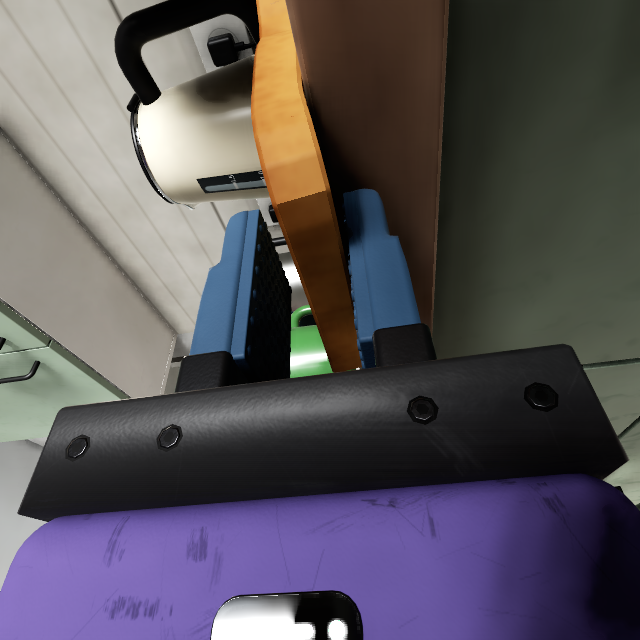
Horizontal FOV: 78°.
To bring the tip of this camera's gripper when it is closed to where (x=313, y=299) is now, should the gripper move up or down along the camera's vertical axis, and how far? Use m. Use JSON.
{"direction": "down", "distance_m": 0.018}

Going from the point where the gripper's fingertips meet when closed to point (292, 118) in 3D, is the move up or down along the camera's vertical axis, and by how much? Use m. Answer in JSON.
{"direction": "up", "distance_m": 0.020}

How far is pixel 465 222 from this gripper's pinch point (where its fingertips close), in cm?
7.8

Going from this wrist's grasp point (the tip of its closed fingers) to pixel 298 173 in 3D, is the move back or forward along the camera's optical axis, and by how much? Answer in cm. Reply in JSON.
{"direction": "back", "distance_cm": 4.6}

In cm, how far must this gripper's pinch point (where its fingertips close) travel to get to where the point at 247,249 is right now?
3.0

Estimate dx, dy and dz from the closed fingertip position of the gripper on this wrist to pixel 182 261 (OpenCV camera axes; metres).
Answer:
(-0.341, -0.122, 0.850)

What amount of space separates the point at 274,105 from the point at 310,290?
4.5 centimetres

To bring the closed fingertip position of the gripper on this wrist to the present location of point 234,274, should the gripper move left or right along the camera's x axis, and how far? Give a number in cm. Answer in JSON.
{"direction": "left", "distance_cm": 2.0}

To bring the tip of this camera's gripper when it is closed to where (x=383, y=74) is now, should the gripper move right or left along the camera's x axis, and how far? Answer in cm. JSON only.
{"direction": "right", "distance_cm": 1.7}

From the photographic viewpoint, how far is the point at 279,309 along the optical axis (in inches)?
4.81

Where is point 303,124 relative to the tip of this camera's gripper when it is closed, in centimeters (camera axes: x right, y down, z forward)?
(-0.2, -1.8, -4.6)

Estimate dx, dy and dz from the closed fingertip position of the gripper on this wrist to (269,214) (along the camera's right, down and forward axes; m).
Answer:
(-0.109, -0.208, 0.734)

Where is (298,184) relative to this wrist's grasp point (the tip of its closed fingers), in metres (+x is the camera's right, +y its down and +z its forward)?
(-0.003, -0.005, -0.046)

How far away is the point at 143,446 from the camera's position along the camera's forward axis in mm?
68

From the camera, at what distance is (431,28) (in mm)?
87

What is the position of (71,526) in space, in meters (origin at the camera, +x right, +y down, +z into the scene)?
(-0.040, 0.033, 0.063)

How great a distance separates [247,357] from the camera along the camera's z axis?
8.6 cm

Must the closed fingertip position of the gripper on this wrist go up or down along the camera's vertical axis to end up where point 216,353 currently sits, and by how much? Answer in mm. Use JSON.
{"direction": "down", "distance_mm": 31}
